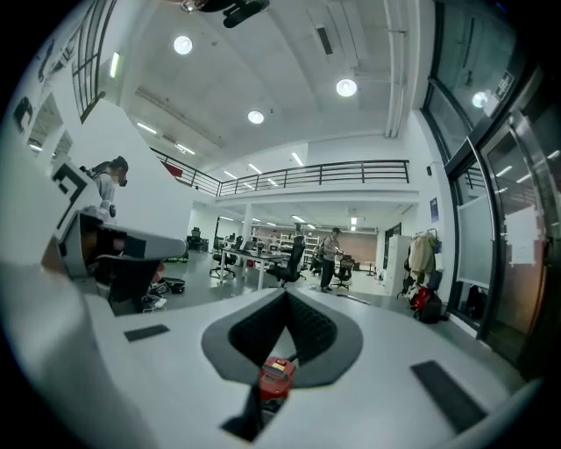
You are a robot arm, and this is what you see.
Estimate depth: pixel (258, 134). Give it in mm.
approximately 5183mm
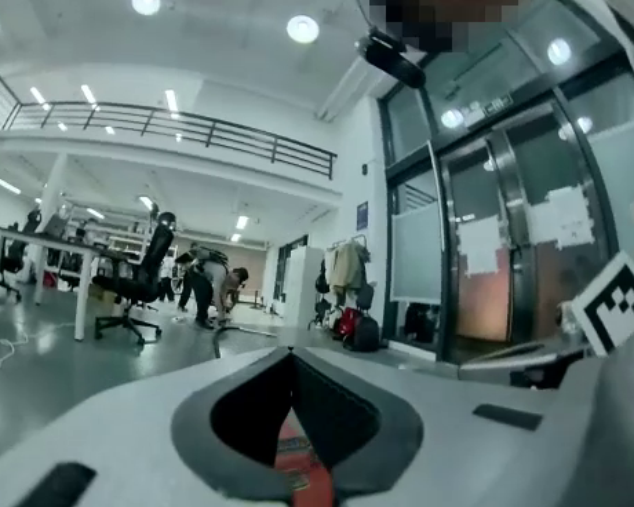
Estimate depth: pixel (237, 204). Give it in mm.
approximately 4567mm
